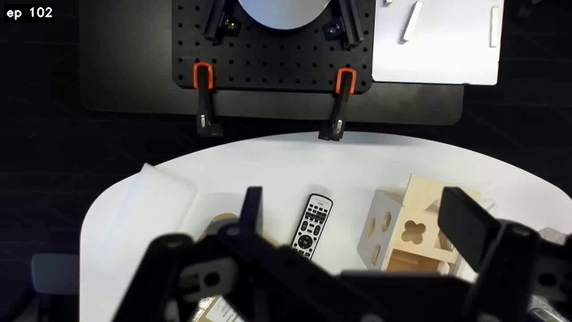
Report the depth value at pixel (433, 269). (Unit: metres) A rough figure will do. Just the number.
0.6
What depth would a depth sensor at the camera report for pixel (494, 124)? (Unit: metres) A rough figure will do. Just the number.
1.6
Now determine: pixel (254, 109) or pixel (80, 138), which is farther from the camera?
pixel (80, 138)
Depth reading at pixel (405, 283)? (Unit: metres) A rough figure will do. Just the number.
0.1
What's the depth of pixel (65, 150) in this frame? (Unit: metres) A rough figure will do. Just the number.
1.5
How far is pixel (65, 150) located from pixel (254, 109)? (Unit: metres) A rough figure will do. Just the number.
1.4
